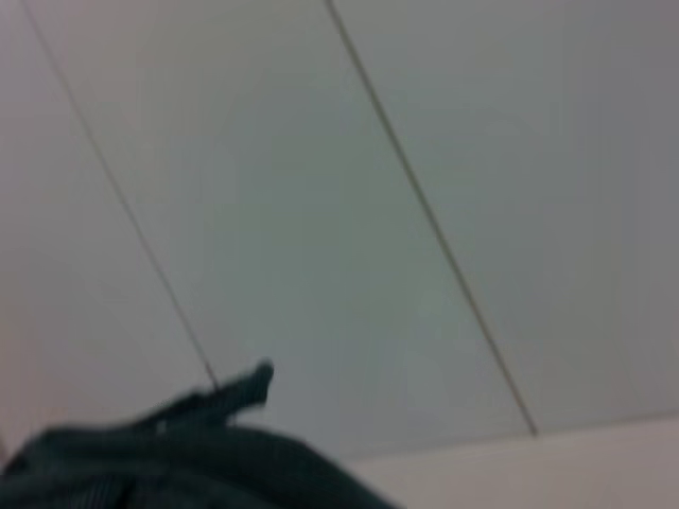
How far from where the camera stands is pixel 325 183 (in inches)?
23.66

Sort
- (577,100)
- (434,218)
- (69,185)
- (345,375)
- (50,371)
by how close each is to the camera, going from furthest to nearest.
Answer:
(50,371)
(69,185)
(345,375)
(434,218)
(577,100)

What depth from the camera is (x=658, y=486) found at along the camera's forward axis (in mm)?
415

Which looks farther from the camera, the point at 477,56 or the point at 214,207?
the point at 214,207

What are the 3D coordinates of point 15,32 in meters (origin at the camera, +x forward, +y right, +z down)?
(0.800, -0.410, -0.278)

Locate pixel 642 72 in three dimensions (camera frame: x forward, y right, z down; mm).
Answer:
(425, 194, -121)

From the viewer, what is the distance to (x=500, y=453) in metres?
0.553

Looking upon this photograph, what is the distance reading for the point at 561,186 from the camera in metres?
0.478

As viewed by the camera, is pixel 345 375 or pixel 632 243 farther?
pixel 345 375

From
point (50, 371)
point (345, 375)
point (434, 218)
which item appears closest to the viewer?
point (434, 218)

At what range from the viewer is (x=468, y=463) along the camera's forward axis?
566 millimetres

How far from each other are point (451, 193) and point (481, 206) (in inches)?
1.08

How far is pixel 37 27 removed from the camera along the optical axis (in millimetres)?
773

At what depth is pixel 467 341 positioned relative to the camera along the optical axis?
0.567 meters

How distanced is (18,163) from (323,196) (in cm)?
51.9

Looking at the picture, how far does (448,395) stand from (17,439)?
956 mm

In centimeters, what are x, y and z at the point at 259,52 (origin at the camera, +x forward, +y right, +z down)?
(59.8, -8.1, -19.0)

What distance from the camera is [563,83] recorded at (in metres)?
0.455

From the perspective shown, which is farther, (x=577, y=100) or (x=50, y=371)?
(x=50, y=371)

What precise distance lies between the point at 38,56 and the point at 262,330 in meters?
0.437

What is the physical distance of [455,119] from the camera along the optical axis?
509mm

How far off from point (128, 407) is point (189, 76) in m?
0.506

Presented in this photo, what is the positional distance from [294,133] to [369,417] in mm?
297
